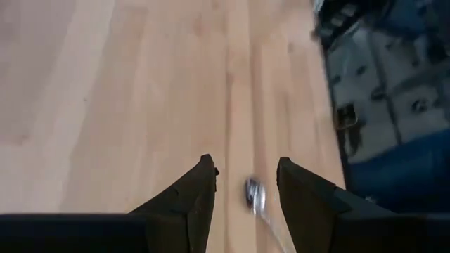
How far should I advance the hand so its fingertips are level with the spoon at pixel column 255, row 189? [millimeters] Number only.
187

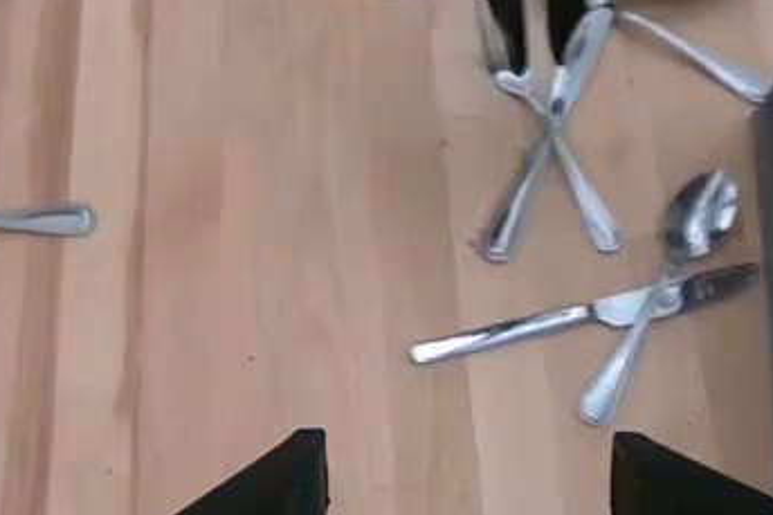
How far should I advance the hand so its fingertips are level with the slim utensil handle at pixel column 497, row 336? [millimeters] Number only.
305

